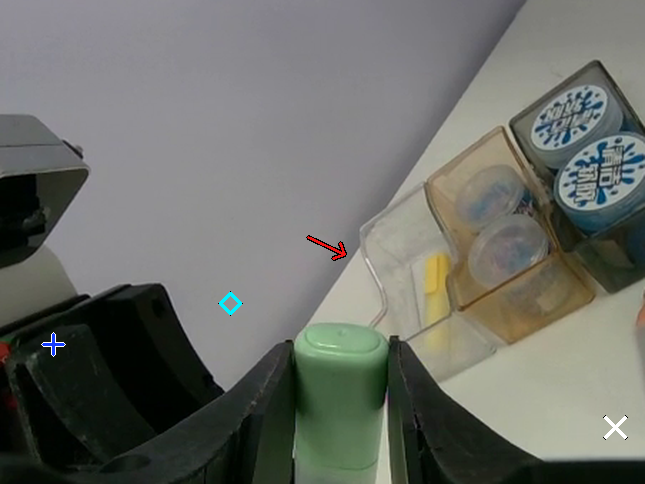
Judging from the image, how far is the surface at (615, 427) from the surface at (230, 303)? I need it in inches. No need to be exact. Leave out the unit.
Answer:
16
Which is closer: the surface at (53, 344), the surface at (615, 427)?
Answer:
surface at (53, 344)
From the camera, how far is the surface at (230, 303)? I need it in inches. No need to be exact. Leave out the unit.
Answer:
25
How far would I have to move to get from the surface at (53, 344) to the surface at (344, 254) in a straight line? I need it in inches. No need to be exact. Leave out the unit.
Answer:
21
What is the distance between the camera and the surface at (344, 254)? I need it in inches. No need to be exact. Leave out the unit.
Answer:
27
